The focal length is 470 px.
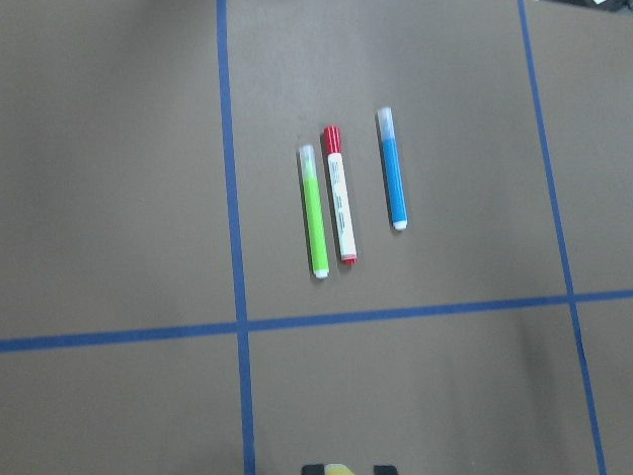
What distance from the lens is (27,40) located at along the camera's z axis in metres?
0.43

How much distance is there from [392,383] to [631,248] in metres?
0.38

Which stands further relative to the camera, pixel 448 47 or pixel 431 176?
pixel 448 47

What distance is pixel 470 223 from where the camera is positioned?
0.54 meters

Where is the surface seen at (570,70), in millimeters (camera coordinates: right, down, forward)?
(347, -228, 643)

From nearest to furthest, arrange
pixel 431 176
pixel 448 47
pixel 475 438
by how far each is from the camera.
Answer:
pixel 475 438 < pixel 431 176 < pixel 448 47

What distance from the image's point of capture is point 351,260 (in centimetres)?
47.4

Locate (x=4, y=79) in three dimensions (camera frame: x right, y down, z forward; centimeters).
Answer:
(-27.7, -14.1, 41.6)

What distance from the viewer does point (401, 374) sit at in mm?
473

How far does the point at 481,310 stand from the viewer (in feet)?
1.70

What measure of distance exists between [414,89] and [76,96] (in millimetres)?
361

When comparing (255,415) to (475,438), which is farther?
(475,438)

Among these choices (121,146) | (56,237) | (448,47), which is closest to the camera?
(56,237)

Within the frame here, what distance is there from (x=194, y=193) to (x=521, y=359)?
1.287 feet

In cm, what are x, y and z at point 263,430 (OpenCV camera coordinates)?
(-4.7, 17.4, 42.1)

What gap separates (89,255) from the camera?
0.41m

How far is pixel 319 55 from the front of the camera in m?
0.52

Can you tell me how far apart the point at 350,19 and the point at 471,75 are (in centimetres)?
16.5

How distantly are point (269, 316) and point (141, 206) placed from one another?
0.513ft

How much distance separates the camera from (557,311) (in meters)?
0.55

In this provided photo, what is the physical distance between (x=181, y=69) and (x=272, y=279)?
22.8 cm

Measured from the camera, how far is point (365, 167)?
1.679 feet

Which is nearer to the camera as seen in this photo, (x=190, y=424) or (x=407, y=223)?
(x=190, y=424)
